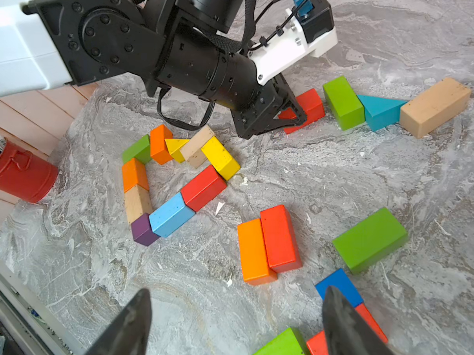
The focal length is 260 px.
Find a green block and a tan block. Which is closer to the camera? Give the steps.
Green block: pixel (378, 236), depth ≈ 24.6 cm
Tan block: pixel (440, 102), depth ≈ 27.9 cm
Depths: 24.6 < 27.9
Closer: green block
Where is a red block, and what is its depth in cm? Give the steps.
Position in the image: (208, 185)
Edges: (185, 203), (219, 174)
Size in pixels = √((219 − 185)² + (203 − 174)²) = 45 px
Actual size ≈ 6.0 cm
Depth = focal length × actual size / size in pixels = 260 × 6.0 / 45 = 34.7 cm
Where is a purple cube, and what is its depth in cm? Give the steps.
Position in the image: (145, 237)
Edges: (137, 218), (149, 244)
Size in pixels = √((149 − 137)² + (244 − 218)²) = 29 px
Actual size ≈ 3.9 cm
Depth = focal length × actual size / size in pixels = 260 × 3.9 / 29 = 35.0 cm
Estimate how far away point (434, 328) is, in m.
0.220
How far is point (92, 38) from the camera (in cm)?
19.8
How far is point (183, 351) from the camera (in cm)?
29.6
